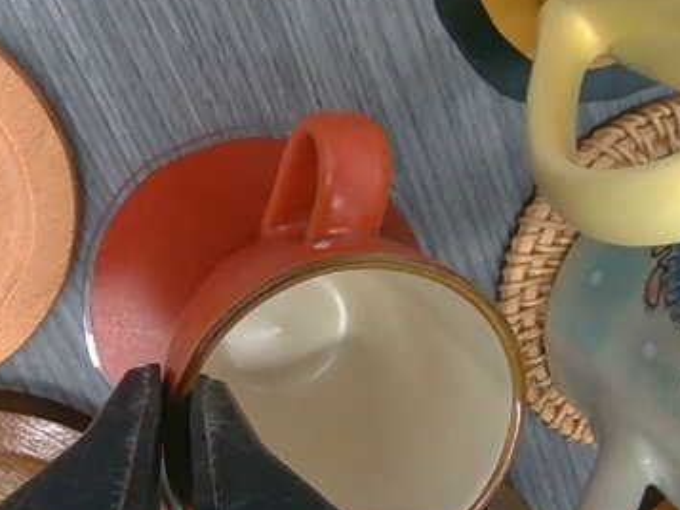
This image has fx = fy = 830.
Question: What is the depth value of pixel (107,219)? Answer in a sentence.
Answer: In this image, the depth of pixel (107,219) is roughly 18.5 centimeters.

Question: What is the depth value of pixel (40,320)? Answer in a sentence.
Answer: In this image, the depth of pixel (40,320) is roughly 18.1 centimeters.

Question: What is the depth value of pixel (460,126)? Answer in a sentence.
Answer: In this image, the depth of pixel (460,126) is roughly 21.1 centimeters.

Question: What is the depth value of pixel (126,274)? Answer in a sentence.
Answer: In this image, the depth of pixel (126,274) is roughly 18.8 centimeters.

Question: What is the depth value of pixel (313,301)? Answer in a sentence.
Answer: In this image, the depth of pixel (313,301) is roughly 15.6 centimeters.

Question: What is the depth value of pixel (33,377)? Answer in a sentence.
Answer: In this image, the depth of pixel (33,377) is roughly 19.0 centimeters.

